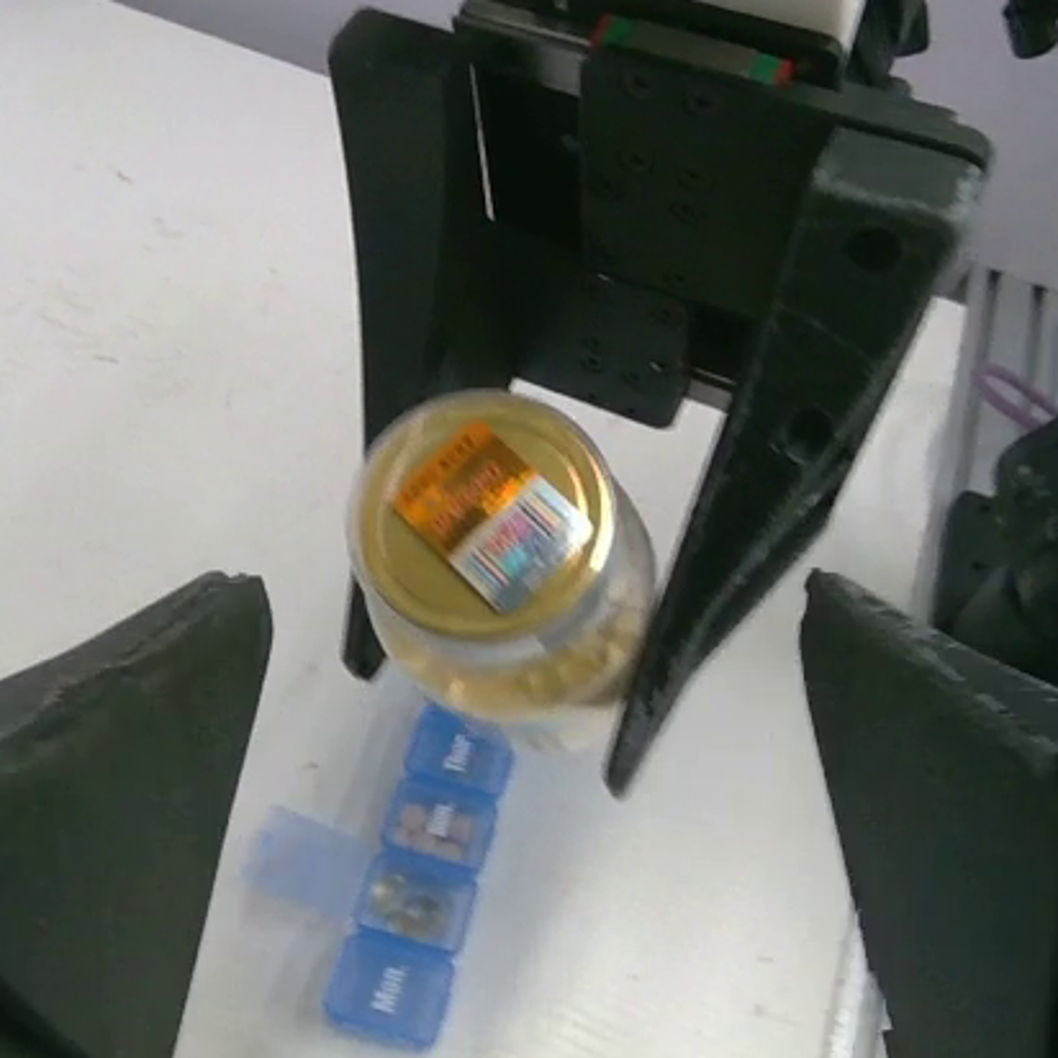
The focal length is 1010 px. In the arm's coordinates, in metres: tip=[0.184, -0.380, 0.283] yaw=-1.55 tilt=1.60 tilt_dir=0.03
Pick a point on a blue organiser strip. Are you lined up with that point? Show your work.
Blue organiser strip: at (391, 977)
Going straight down, the gripper lands at: (528, 596)
Gap right in the picture ≈ -0.014 m
Gap up in the picture ≈ 0.009 m (measured in the arm's xy plane; from this camera angle, the point appears below the landing spot)
Picture right, in the arm's axes = (cos(yaw), sin(yaw)) = (cos(-1.55), sin(-1.55)) = (0.021, -1.000)
Picture up, in the arm's axes = (-sin(yaw), cos(yaw)) = (1.000, 0.021)
Move = gap right · picture right + gap up · picture up = -0.014 · (0.021, -1.000) + 0.009 · (1.000, 0.021) = (0.009, 0.014) m
New position = tip + move = (0.184, -0.380) + (0.009, 0.014) = (0.193, -0.366) m
Length of the move = √(0.009² + 0.014²) = 0.017 m
Lined up (within 0.02 m)? 0.017 < 0.02, so yes
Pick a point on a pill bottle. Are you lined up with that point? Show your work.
Pill bottle: at (502, 548)
Going straight down, the gripper lands at: (528, 596)
Gap right in the picture ≈ -0.004 m
Gap up in the picture ≈ 0.003 m
Picture right, in the arm's axes = (cos(yaw), sin(yaw)) = (cos(-1.55), sin(-1.55)) = (0.021, -1.000)
Picture up, in the arm's axes = (-sin(yaw), cos(yaw)) = (1.000, 0.021)
Move = gap right · picture right + gap up · picture up = -0.004 · (0.021, -1.000) + 0.003 · (1.000, 0.021) = (0.003, 0.004) m
New position = tip + move = (0.184, -0.380) + (0.003, 0.004) = (0.187, -0.376) m
Length of the move = √(0.003² + 0.004²) = 0.005 m
Lined up (within 0.02 m)? 0.005 < 0.02, so yes
